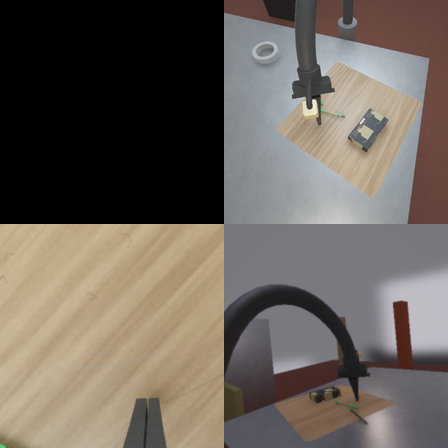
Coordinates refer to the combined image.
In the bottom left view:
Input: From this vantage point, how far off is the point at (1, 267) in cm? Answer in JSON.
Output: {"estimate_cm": 17.8}
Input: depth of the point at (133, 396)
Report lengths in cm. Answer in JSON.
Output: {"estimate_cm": 17.3}
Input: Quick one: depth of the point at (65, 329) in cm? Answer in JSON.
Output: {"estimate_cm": 17.6}
